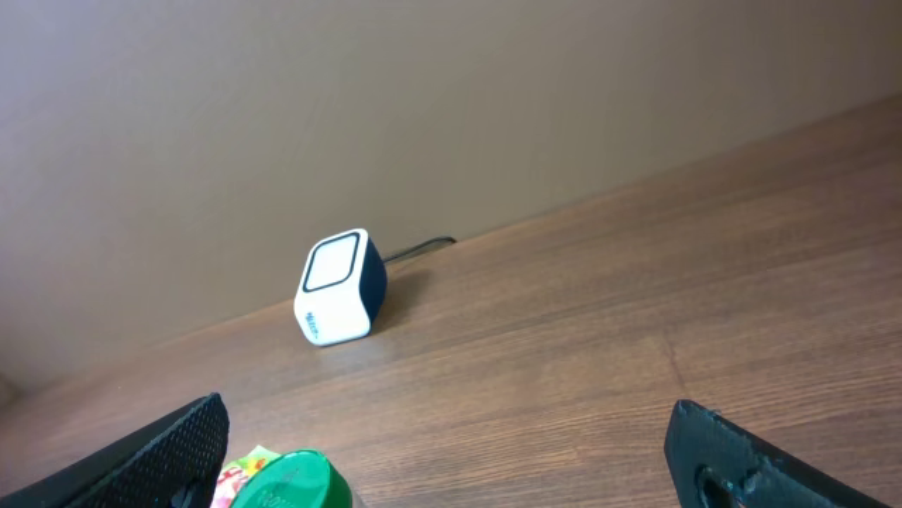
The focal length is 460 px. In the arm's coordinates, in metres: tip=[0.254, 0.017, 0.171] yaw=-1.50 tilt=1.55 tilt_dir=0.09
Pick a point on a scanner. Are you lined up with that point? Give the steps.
Scanner: at (338, 287)
Spot straight below the gripper: below the image
Error right in the image ~ -0.187 m
Error up in the image ~ 0.370 m
Image right, in the arm's axes = (cos(yaw), sin(yaw)) = (cos(-1.50), sin(-1.50)) = (0.071, -0.997)
Image up, in the arm's axes = (-sin(yaw), cos(yaw)) = (0.997, 0.071)
Move = error right * image right + error up * image up = -0.187 * (0.071, -0.997) + 0.370 * (0.997, 0.071) = (0.356, 0.213) m
New position = tip + move = (0.254, 0.017) + (0.356, 0.213) = (0.610, 0.230) m
Distance to move = sqrt(0.356**2 + 0.213**2) = 0.415 m
Lined up (within 0.02 m)? 0.415 >= 0.02, so no
